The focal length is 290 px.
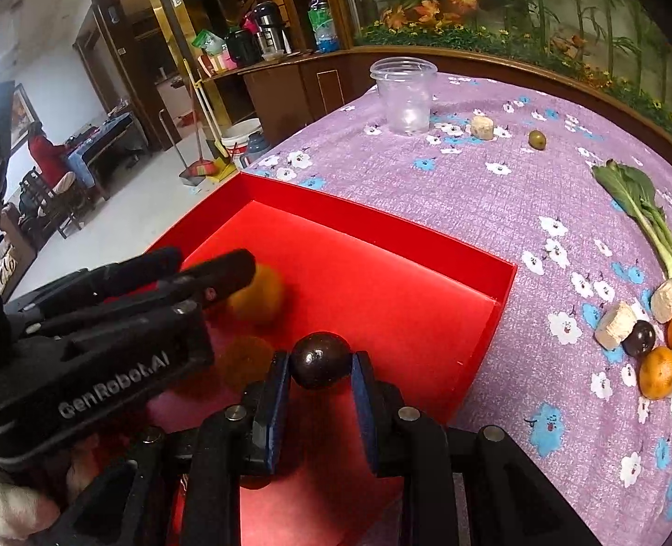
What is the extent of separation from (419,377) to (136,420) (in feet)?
0.582

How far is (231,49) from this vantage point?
1.122 meters

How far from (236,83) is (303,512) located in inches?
87.02

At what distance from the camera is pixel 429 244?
16.1 cm

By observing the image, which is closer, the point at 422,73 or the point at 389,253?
the point at 389,253

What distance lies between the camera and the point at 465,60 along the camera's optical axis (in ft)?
2.680

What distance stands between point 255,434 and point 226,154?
83.49 inches

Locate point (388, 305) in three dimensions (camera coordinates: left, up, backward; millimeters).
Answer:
(-31, -19, -166)

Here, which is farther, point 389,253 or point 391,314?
point 389,253

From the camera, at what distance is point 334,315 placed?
167 mm

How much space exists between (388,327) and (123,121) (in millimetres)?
3905

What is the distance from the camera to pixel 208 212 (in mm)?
229

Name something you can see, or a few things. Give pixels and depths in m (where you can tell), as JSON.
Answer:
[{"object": "dark round fruit", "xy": [320, 359], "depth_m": 0.110}, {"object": "blurred orange", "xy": [259, 294], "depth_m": 0.154}, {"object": "tray", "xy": [503, 284]}]

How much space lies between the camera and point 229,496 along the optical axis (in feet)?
0.139

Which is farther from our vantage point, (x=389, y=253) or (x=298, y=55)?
(x=298, y=55)

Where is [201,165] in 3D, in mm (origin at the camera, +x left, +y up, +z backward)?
(1025, 844, -1916)

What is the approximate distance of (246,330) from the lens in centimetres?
17.0

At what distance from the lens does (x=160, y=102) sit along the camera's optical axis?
8.375 feet
